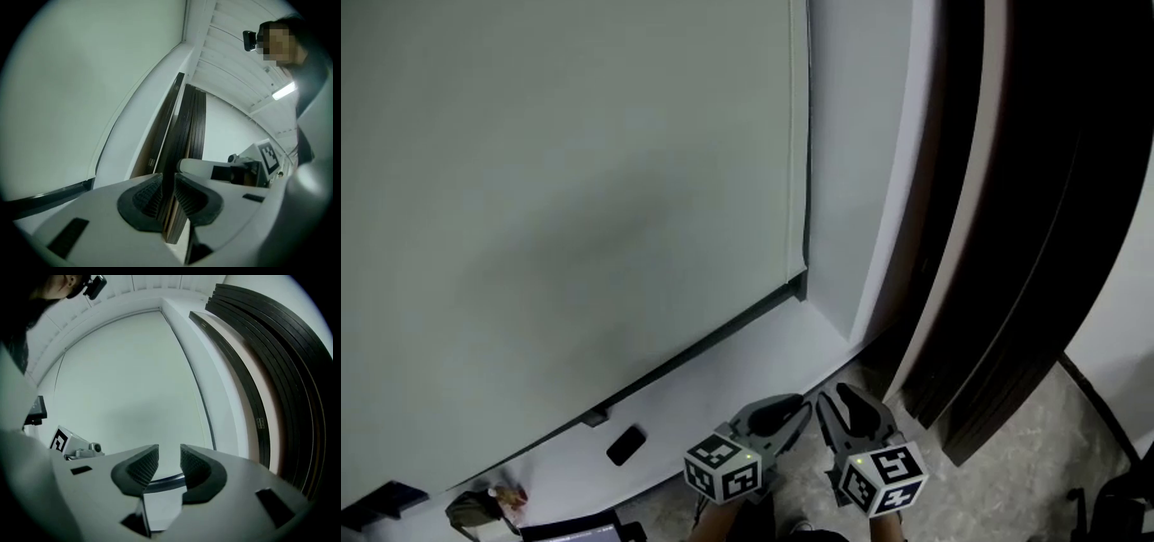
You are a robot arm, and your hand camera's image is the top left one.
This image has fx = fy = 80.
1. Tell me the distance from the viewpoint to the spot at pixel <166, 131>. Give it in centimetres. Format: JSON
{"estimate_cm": 62.3}
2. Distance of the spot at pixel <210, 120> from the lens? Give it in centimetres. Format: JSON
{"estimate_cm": 167.0}
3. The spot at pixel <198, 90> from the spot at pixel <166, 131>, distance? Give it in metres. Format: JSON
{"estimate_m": 0.637}
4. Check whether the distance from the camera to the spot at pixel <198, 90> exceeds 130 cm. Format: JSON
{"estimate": false}
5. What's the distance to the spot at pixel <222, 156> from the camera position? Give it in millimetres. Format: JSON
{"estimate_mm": 1524}
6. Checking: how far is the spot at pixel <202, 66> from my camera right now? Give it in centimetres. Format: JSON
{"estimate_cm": 133.0}
